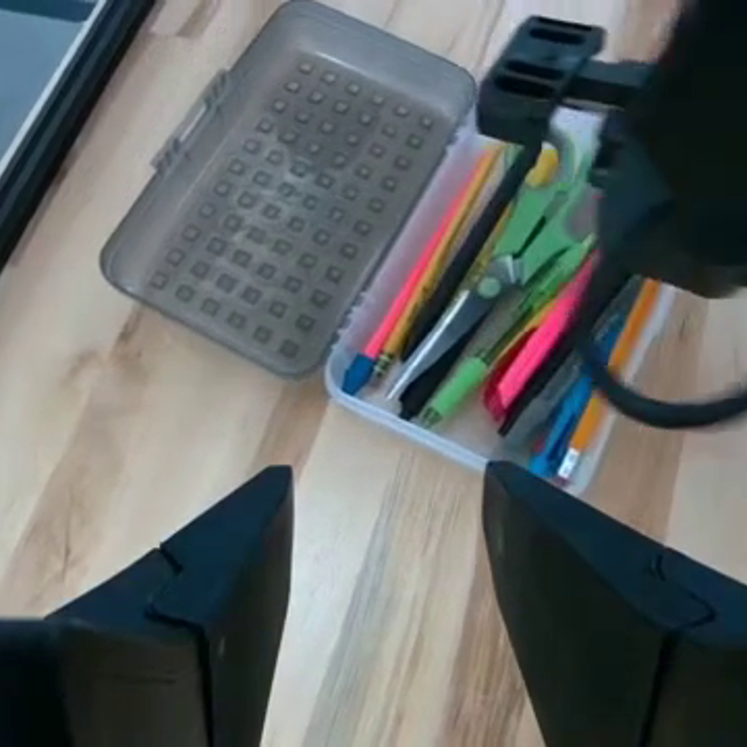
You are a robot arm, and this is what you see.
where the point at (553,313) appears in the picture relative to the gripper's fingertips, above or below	above
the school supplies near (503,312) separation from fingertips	26.4 cm
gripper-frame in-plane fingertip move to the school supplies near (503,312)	right: 8.0 cm, then down: 3.2 cm
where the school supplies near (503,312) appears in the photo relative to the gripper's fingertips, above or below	above
